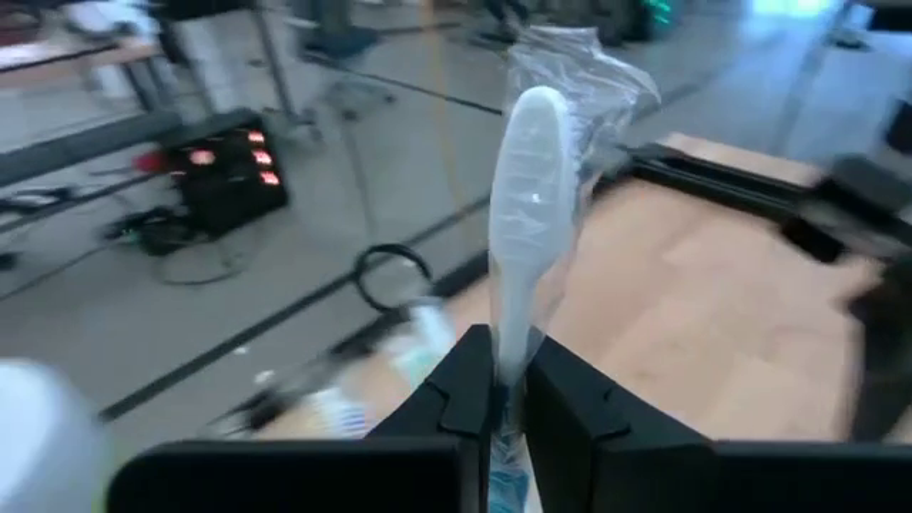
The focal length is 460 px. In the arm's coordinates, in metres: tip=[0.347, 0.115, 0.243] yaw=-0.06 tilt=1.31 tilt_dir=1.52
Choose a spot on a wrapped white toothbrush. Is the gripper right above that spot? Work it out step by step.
Wrapped white toothbrush: pixel (526, 170)
Where the gripper would land: (502, 341)
Gap right in the picture ≈ 0.003 m
Gap up in the picture ≈ -0.002 m
Picture right, in the arm's axes = (cos(yaw), sin(yaw)) = (cos(-0.06), sin(-0.06)) = (0.998, -0.060)
Picture up, in the arm's axes = (-sin(yaw), cos(yaw)) = (0.060, 0.998)
Move = gap right × picture right + gap up × picture up = 0.003 × (0.998, -0.060) + (-0.002) × (0.060, 0.998) = (0.003, -0.002) m
Target = tip + move = (0.347, 0.115) + (0.003, -0.002) = (0.350, 0.113) m
Length of the move = √(0.003² + (-0.002)²) = 0.004 m
Lined up (within 0.02 m)? 0.004 < 0.02, so yes
